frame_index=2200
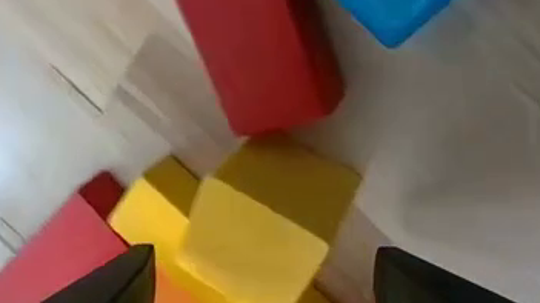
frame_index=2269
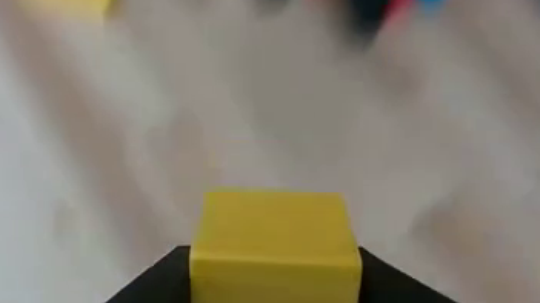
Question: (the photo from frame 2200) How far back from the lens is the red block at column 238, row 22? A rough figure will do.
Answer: 10 cm.

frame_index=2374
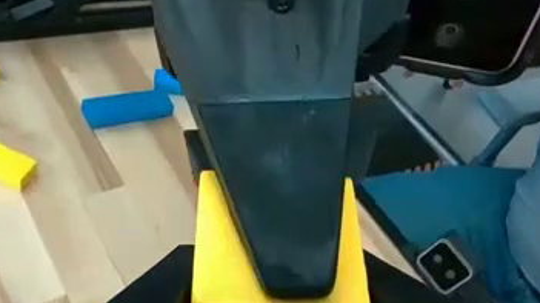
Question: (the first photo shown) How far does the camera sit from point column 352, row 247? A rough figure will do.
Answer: 13 cm.

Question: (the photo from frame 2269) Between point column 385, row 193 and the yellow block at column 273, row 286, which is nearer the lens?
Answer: The yellow block at column 273, row 286.

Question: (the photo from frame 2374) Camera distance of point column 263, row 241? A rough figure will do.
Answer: 8 cm.

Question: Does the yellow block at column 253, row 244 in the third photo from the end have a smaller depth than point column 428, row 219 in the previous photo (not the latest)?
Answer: Yes.

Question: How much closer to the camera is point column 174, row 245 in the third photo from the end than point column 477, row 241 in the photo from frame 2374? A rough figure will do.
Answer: 75 cm.

